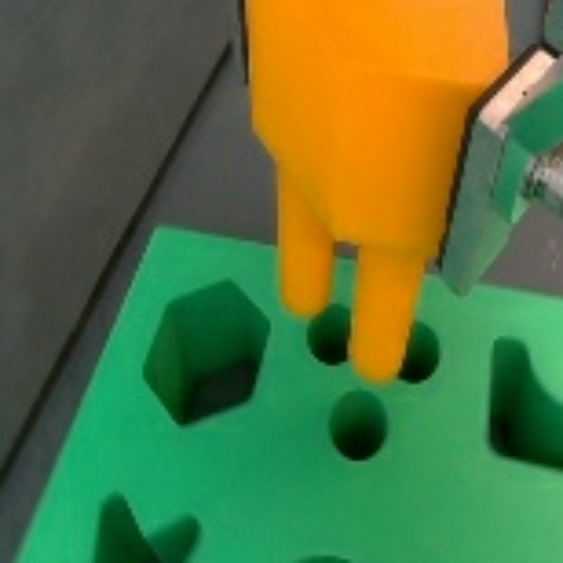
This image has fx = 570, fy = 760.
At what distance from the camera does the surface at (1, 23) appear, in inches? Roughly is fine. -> roughly 12in
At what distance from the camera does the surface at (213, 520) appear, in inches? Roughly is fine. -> roughly 8in
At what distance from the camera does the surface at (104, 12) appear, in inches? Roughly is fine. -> roughly 14in
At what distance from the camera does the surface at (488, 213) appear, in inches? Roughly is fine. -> roughly 5in
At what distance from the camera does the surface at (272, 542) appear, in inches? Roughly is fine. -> roughly 8in
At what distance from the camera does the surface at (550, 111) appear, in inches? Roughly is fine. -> roughly 4in
